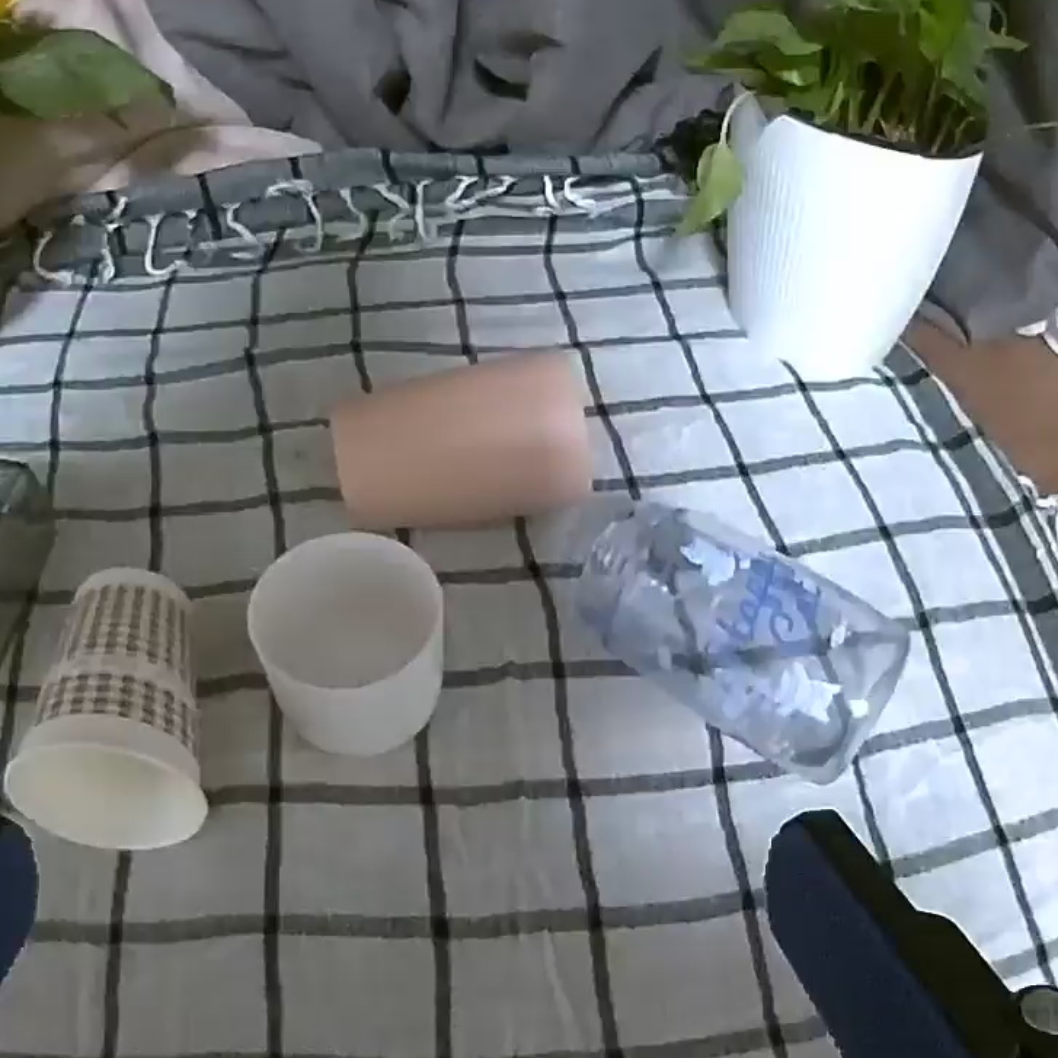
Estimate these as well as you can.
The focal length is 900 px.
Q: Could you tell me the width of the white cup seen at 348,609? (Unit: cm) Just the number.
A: 6.4
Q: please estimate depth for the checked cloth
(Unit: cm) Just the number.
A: 27.1
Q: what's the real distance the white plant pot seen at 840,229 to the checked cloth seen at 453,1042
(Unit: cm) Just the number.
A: 40.1
